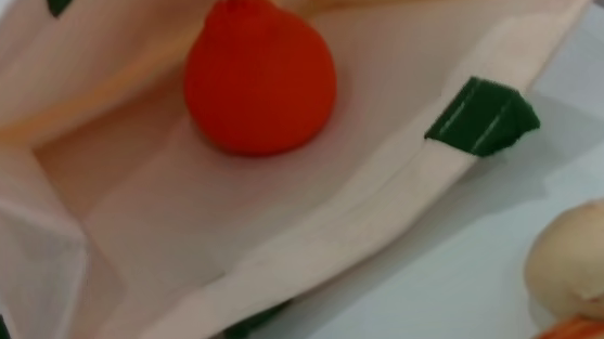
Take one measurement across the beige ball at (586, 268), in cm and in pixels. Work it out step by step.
Actual size: about 4.6 cm
Endpoints: (586, 203), (586, 316)
Size in the image = 316 - 203 = 113 px
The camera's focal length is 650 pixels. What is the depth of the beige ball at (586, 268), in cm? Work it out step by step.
Depth = focal length * actual size / size in the image = 650 * 4.6 / 113 = 26.5 cm
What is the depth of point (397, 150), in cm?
33.8
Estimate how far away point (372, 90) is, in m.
0.37
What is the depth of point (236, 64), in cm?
33.1
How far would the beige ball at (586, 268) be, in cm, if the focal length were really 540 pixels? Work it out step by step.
Depth = focal length * actual size / size in the image = 540 * 4.6 / 113 = 22.0 cm
